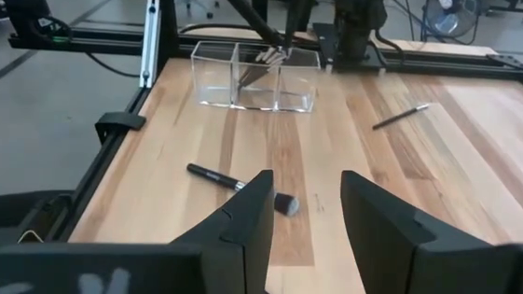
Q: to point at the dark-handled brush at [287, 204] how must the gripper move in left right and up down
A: 0.1 inches left; 5.1 inches down
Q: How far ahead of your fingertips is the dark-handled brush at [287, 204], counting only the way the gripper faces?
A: 6.8 inches
